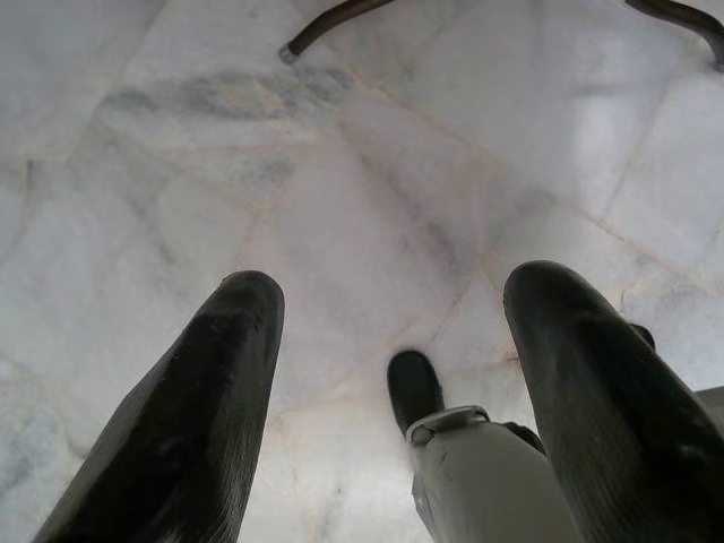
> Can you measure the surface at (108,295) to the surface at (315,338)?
Estimated: 0.32 m.
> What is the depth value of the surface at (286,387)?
That's 0.66 m.
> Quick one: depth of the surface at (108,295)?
0.68 m, roughly.
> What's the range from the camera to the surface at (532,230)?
It's about 0.65 m away.
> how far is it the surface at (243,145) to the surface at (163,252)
Close to 0.20 m.
